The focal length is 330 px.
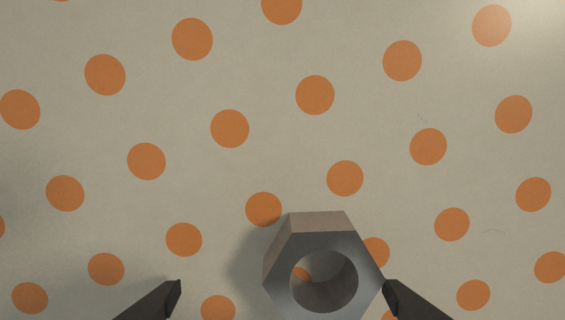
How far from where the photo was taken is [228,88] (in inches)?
4.91

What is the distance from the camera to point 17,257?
135mm

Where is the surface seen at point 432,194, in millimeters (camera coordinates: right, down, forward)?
(61, 14, 135)

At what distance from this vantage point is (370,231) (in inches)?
5.40

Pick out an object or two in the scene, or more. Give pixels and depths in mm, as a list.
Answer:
- nut (332, 292): 132 mm

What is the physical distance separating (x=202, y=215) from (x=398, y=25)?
0.342 feet

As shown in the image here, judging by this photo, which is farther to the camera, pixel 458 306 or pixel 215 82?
pixel 458 306

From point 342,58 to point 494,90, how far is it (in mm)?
60

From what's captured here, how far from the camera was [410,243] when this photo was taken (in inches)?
5.46

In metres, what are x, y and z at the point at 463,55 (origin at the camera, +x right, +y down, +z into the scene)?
(0.068, -0.039, 0.125)

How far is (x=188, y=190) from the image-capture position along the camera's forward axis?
0.432 ft

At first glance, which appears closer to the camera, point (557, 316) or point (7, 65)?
point (7, 65)

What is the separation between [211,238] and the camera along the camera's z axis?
13.6cm

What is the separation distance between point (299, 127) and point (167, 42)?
5.8 centimetres

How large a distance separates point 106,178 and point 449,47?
140 mm

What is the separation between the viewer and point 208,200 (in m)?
0.13

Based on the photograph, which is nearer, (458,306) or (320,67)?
(320,67)

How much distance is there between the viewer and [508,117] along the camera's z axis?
0.13 metres
